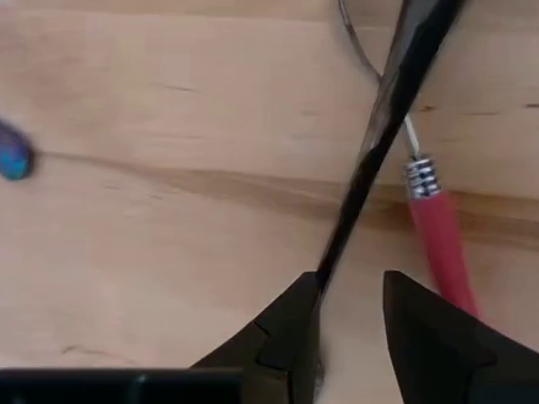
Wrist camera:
Question: To tow the dark grey fork at (388, 94) toward the nearer side edge of the picture, do you pull it right?
Answer: Yes

Question: For someone behind the camera facing the same way, is the dark grey fork at (388, 94) on their left-hand side?
Answer: No

Question: Moving sideways at a steady speed, the red-handled utensil at (441, 245) would exit the picture quickest by heading which way, right or left?
Answer: Right

Question: Which of the red-handled utensil at (441, 245) or the dark grey fork at (388, 94) has the larger y coordinate if y increases downward in the image?
Answer: The red-handled utensil

